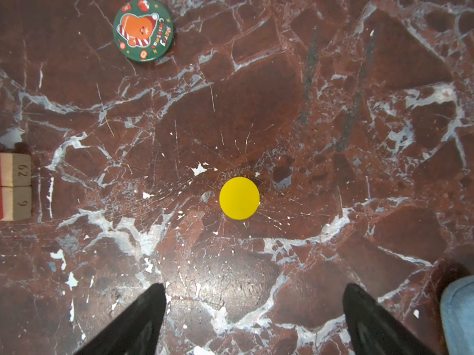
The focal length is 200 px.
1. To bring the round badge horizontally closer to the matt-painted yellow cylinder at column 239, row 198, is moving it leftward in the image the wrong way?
yes
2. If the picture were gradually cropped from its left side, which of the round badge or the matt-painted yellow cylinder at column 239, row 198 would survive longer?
the matt-painted yellow cylinder
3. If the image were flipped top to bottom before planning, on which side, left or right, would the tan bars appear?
left
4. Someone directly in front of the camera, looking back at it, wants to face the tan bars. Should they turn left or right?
right
